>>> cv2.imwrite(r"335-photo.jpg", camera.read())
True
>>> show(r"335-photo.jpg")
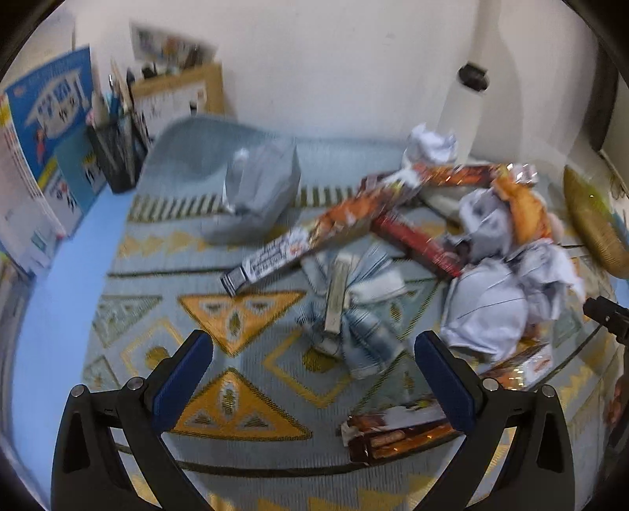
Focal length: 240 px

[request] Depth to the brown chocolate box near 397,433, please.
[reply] approx. 0.089 m
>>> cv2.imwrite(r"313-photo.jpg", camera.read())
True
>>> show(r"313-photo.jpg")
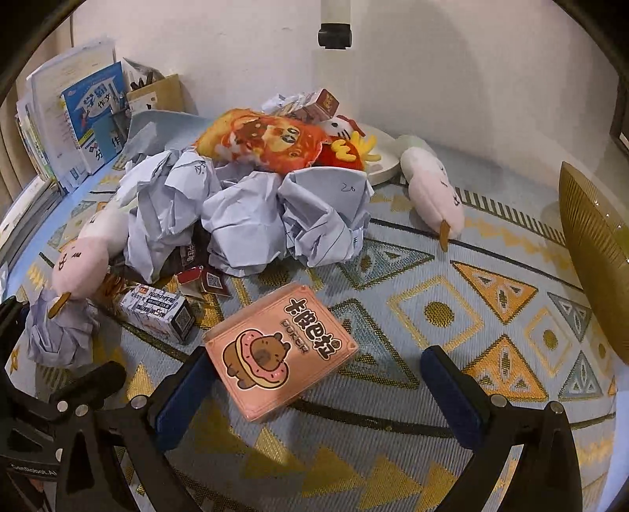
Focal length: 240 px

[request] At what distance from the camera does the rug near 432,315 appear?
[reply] approx. 0.117 m
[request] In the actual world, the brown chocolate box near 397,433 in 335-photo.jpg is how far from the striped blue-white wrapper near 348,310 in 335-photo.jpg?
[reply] approx. 0.069 m
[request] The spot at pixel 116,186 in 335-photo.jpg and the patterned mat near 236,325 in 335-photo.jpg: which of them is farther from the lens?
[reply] the spot at pixel 116,186 in 335-photo.jpg
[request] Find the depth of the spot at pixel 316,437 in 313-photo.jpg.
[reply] approx. 0.085 m
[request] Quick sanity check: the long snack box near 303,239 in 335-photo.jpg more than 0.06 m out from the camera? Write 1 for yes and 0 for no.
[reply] 1
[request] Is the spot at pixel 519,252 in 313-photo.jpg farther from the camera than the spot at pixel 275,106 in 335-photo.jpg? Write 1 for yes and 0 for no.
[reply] 0
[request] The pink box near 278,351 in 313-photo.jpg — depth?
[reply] approx. 0.100 m
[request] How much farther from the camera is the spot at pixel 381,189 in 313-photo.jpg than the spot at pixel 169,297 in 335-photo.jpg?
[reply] 0.050 m
